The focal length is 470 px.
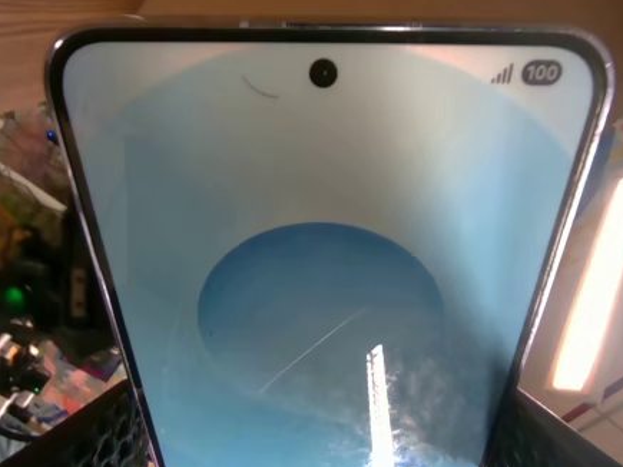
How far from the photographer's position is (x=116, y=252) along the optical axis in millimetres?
72

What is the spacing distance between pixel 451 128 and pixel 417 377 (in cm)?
4.5

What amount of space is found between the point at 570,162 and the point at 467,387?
0.141 ft

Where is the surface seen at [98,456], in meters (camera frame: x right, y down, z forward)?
(-0.034, 0.035, 0.073)

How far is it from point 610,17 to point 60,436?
0.912 metres

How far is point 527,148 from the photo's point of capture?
0.200 ft

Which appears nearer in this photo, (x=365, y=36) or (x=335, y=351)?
(x=365, y=36)

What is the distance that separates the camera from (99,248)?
7.1cm

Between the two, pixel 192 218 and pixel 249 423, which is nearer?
pixel 192 218

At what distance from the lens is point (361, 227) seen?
0.068 meters

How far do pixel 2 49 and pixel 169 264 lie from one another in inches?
25.28

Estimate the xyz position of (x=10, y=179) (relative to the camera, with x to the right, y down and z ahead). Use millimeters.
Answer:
(-1220, -218, 1896)

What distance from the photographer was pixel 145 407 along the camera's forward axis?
8.8 cm

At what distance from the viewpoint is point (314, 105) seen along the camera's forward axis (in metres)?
0.060

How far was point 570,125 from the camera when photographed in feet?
0.194

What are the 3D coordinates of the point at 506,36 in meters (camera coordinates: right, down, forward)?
(0.023, -0.024, 0.055)

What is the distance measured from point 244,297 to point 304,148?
0.027m

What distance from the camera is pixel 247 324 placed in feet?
0.255

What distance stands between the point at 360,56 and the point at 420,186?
0.77 inches

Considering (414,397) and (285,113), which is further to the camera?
(414,397)

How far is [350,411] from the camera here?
0.087m
